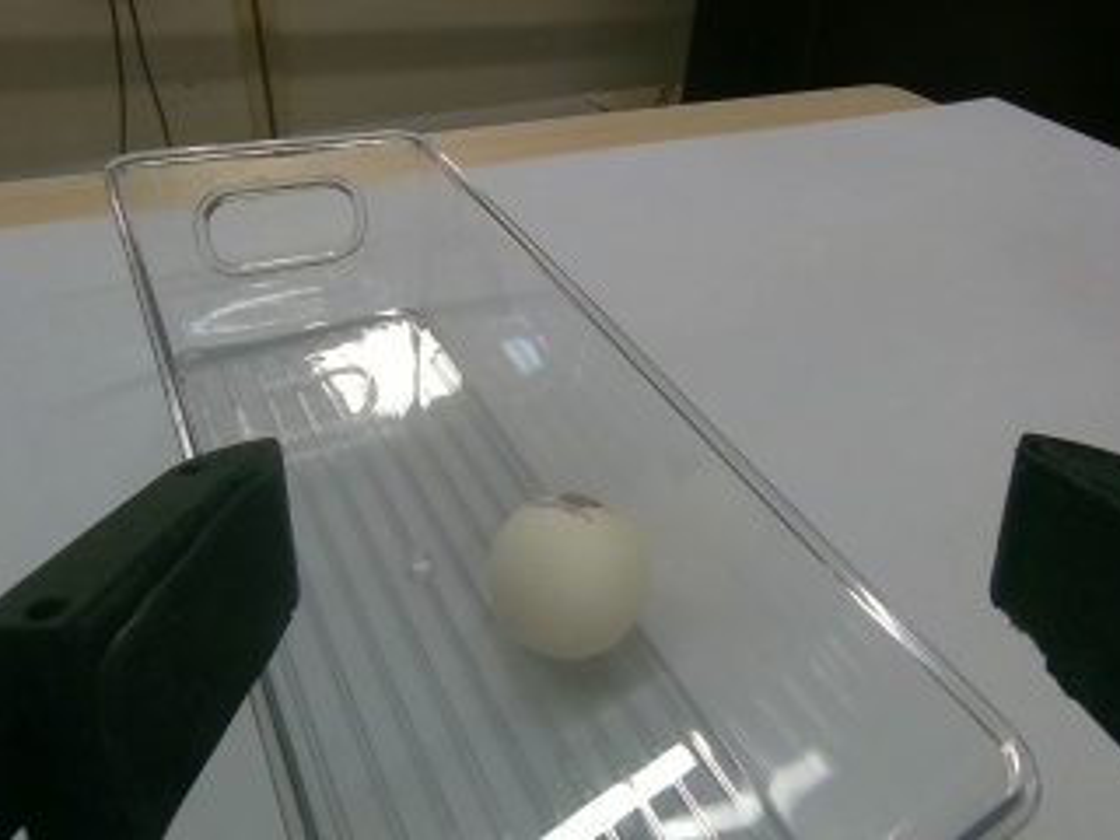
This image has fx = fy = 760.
Give the depth of the white ball at (568,561) relative to the camera. I need it in millimeters. Answer in JSON.
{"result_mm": 175}

What's the camera's distance to the tray at (379,334)? I need it in millimeters. Answer in JSON.
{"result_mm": 296}

Estimate the white ball at (568,561)'s real width, not how big it looks in the image. I need it in millimeters. Answer in JSON.
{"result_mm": 39}

